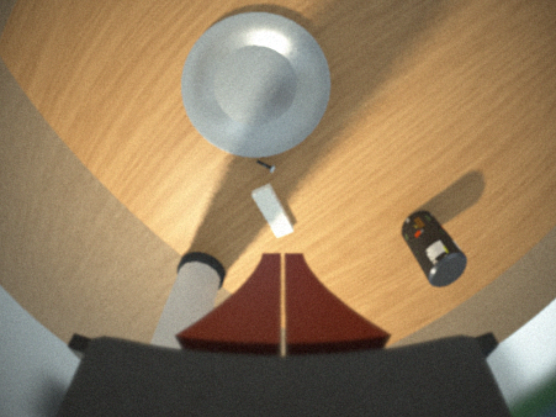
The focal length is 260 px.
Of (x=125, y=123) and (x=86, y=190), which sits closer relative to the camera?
(x=125, y=123)

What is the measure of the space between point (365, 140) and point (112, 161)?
1.273ft

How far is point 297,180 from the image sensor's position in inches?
14.63

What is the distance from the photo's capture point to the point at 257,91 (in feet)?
1.006

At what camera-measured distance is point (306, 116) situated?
313 millimetres

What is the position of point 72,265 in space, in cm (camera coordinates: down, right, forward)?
(52.0, -185.5, 180.0)

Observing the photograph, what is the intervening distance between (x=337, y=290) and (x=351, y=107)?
33.9 cm

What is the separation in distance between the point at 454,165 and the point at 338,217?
0.699 ft

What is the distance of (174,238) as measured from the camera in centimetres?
42.8

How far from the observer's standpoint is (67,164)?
4.369 ft

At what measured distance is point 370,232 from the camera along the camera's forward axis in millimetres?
415

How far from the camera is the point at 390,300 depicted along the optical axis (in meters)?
0.505

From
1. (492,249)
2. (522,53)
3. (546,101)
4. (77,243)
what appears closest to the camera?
(522,53)

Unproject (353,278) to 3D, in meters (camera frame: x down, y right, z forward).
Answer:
(0.132, 0.142, 0.468)

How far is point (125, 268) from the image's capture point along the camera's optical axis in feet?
5.765

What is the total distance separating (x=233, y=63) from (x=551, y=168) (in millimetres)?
659

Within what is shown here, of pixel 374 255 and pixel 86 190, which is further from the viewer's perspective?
pixel 86 190

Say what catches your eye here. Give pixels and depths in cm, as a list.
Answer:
- plate (255, 84): 30.2 cm
- can (433, 249): 31.4 cm
- block (273, 210): 37.9 cm
